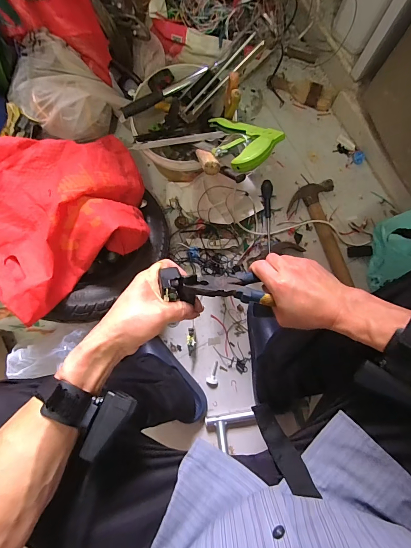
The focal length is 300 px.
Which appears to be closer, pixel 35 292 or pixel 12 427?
pixel 12 427

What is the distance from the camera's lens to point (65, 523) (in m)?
0.320

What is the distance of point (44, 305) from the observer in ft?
1.707

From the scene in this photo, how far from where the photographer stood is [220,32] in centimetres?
64.3

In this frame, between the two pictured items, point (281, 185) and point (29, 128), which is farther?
point (281, 185)

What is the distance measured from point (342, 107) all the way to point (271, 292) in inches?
24.98

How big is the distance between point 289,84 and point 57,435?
2.980 ft

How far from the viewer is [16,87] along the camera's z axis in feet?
2.237

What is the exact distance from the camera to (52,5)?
62.3 cm

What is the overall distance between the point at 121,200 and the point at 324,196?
0.514 meters

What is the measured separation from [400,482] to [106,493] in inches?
13.27

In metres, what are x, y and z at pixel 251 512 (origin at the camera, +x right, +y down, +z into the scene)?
(0.042, 0.220, 0.274)

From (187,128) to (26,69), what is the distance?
0.381 metres

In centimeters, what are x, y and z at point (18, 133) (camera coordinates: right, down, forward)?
(-41.5, -31.0, 65.6)

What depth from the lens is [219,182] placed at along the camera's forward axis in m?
0.722

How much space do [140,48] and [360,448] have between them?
0.877 meters

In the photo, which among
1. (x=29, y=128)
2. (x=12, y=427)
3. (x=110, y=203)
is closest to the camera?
(x=12, y=427)

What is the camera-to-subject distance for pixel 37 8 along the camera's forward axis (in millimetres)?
637

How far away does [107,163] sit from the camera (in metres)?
0.589

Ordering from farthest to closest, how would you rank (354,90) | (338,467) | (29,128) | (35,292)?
(354,90)
(29,128)
(35,292)
(338,467)

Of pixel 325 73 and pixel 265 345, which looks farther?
pixel 325 73

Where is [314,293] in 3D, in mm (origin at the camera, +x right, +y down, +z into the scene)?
(136, 25, 369)

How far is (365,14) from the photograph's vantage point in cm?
63.0
